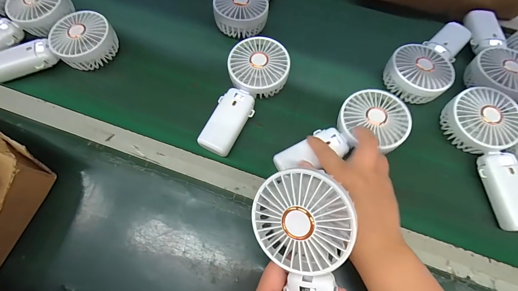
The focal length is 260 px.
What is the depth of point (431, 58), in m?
0.38
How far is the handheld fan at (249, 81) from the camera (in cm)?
36.9
